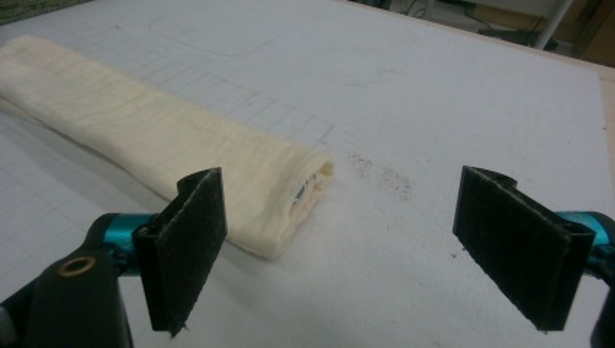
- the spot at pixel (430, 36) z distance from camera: 15.2 inches
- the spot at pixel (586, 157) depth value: 9.6 inches
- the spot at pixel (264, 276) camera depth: 6.4 inches
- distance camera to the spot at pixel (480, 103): 11.3 inches
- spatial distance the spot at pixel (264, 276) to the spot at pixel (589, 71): 16.3 inches
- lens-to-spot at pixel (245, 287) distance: 6.2 inches
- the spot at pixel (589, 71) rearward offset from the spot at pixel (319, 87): 2.1 inches
